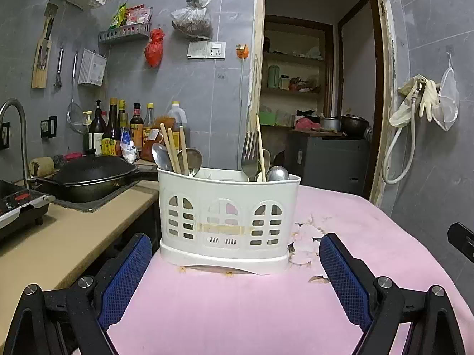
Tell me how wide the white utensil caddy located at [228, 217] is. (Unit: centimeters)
about 17.6 cm

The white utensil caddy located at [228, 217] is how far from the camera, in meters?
about 0.257 m

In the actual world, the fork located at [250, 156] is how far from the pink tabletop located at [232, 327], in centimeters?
about 22.0 cm

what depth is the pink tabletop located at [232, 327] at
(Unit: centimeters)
about 18.1 cm

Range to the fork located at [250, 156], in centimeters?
about 30.7 cm

